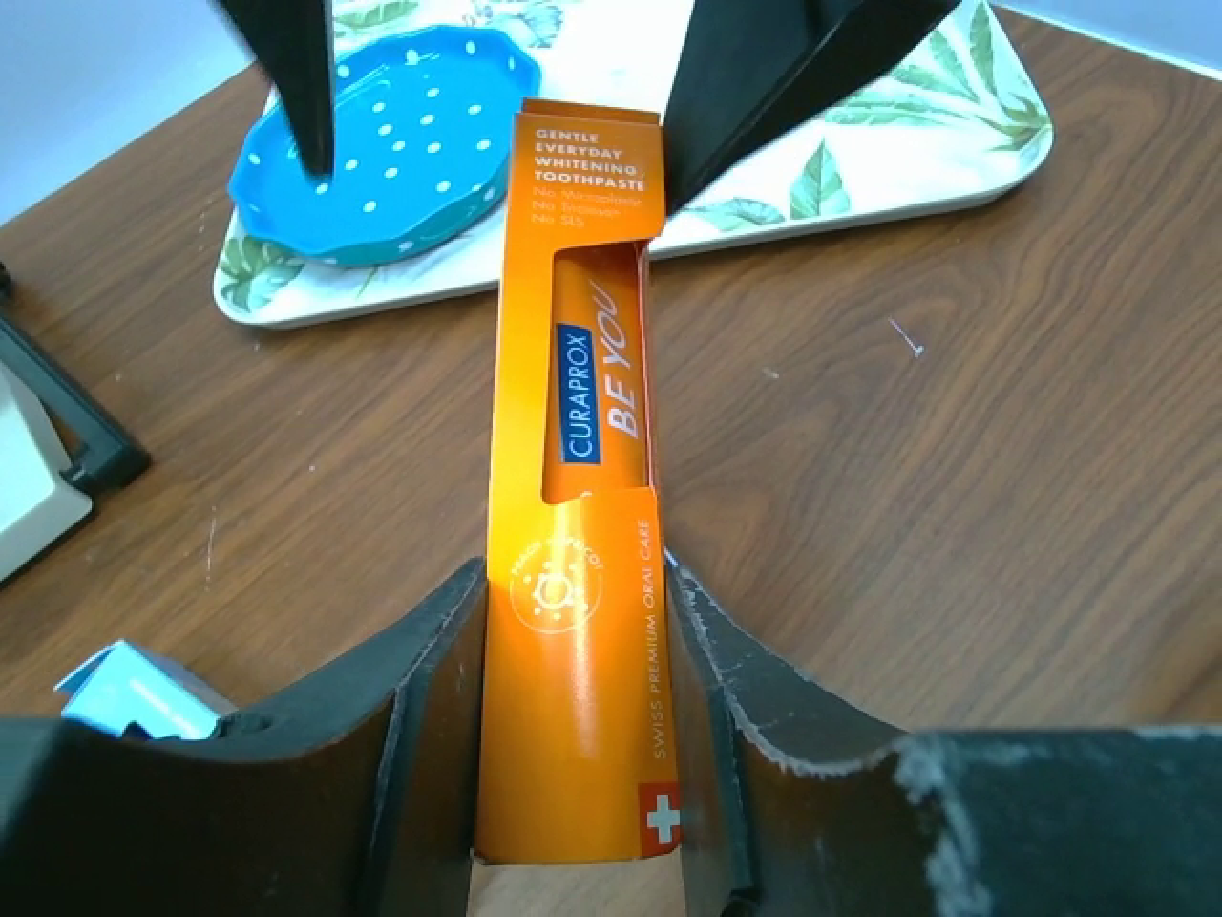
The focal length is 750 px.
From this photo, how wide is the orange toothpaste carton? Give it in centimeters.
around 3.2 cm
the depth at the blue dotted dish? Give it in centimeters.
around 45.3 cm
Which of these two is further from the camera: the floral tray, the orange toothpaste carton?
the floral tray
